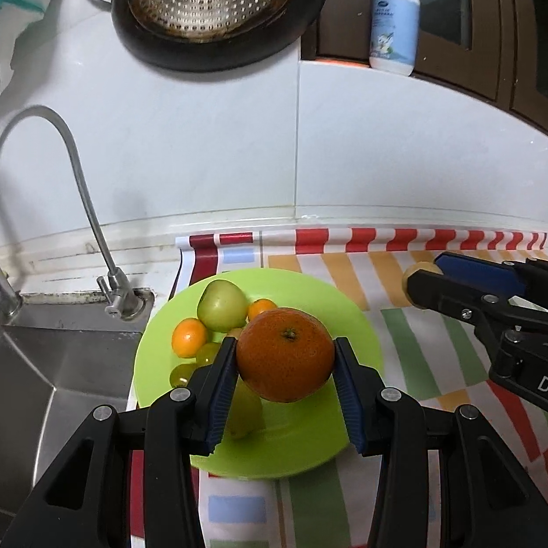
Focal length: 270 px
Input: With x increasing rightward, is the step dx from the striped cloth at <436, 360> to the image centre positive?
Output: no
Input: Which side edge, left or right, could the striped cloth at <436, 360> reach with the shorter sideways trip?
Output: right
